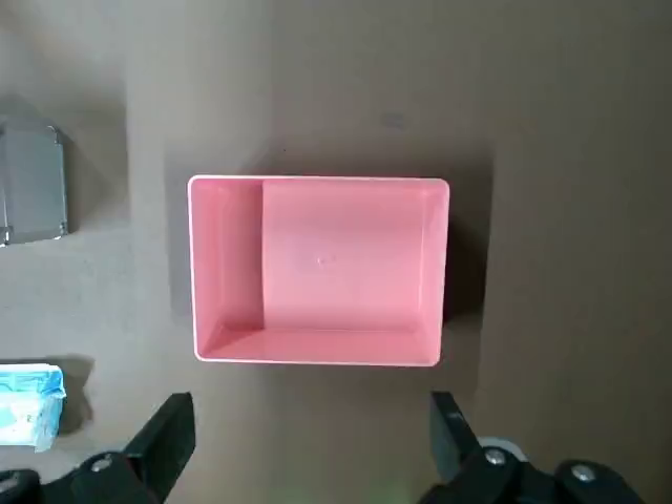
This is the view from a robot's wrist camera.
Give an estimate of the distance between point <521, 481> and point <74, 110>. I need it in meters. ~0.702 m
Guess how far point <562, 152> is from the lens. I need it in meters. ~0.582 m
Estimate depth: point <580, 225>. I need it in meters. ~0.597 m
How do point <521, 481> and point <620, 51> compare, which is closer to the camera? point <521, 481>
